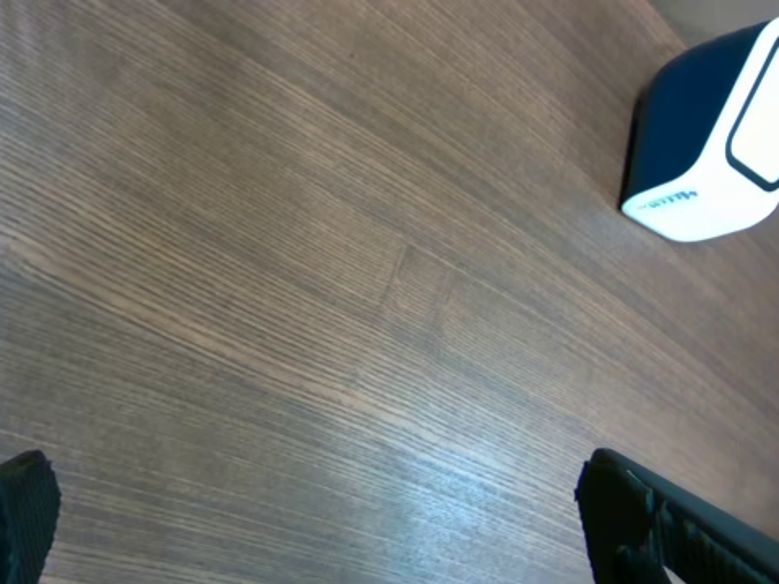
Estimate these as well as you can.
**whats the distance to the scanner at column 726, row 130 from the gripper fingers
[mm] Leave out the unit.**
355

